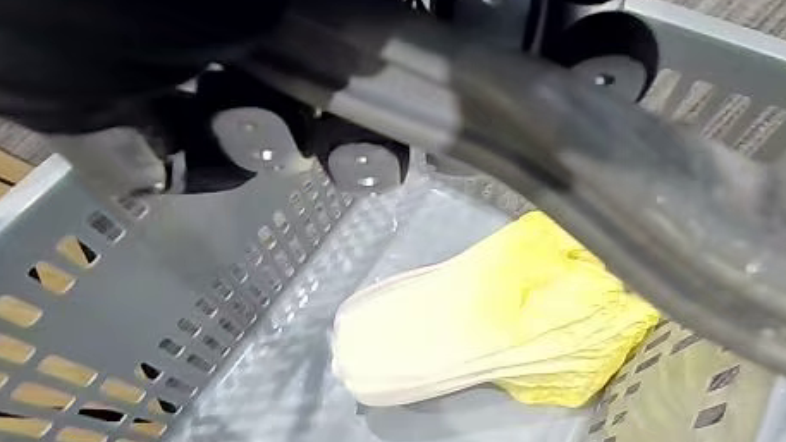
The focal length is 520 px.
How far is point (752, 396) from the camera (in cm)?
13.0
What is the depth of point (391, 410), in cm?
31.5
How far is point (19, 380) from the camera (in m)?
0.217
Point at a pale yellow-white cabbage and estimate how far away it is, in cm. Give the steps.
Pixel: (494, 329)
Opposite edges: (456, 255), (525, 403)
Apparent span = sqrt((525 - 456)^2 + (403 - 255)^2) = 163 px
Real span ≈ 9.0 cm
Depth = focal length * real span / apparent span = 520 * 9.0 / 163 = 28.7 cm
